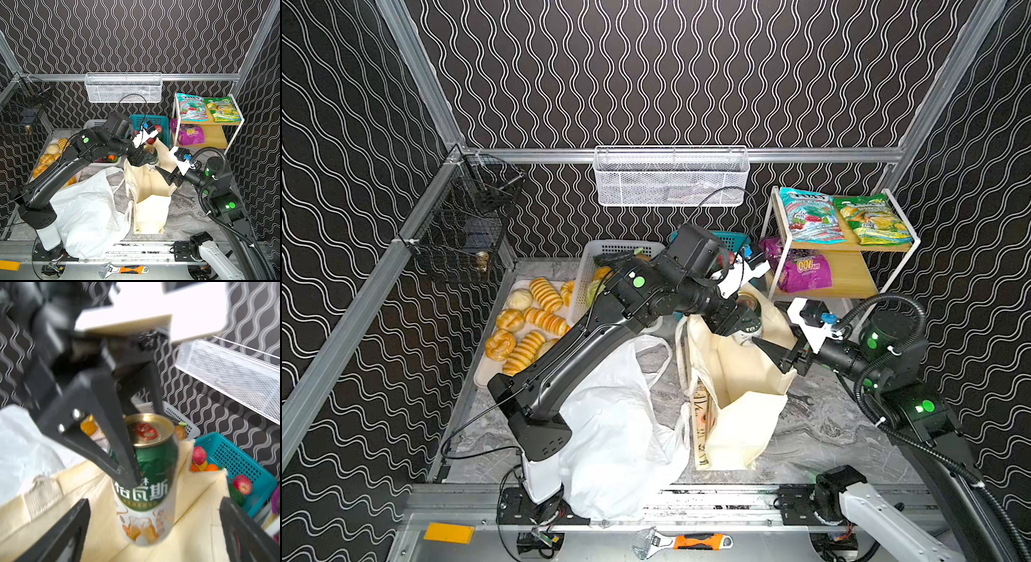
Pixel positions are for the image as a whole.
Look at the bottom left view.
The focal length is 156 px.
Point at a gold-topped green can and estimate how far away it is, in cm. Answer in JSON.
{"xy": [157, 463], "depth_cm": 11.7}
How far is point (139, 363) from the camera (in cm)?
14.1
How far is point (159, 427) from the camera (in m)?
0.136
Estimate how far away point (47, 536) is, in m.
0.065
